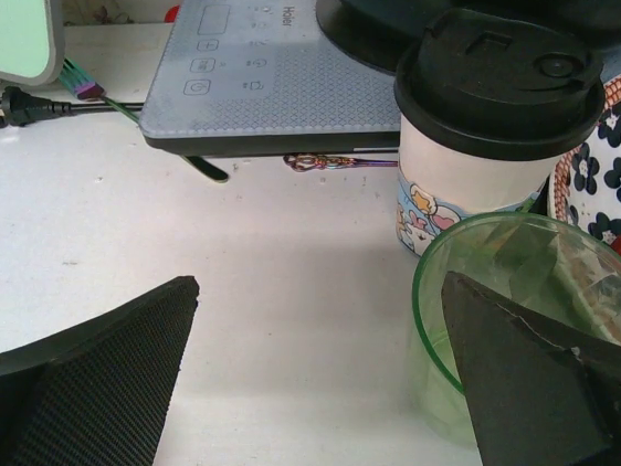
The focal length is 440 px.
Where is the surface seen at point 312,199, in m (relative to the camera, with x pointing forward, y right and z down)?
(0.297, 0.001, -0.023)

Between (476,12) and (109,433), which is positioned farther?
(476,12)

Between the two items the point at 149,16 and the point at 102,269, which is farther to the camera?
the point at 149,16

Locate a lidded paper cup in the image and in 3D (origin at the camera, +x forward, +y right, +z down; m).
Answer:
(493, 123), at (0.166, 0.071, -0.043)

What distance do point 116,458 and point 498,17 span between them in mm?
220

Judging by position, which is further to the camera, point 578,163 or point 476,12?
point 578,163

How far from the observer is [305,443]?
206 mm

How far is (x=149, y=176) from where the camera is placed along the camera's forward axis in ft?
1.036

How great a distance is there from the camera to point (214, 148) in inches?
11.16

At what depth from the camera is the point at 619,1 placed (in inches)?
7.78

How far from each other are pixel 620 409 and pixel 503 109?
0.424ft

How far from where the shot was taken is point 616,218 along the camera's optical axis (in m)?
0.229

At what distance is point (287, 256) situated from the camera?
26.9 centimetres

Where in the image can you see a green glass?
(482,266)

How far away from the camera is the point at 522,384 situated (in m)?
0.090

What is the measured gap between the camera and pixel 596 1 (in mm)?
196

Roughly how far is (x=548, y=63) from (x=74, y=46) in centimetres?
43.0

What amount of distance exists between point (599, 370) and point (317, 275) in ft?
0.651

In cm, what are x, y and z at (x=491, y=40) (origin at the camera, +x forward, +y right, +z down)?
(18.6, 7.9, -8.4)
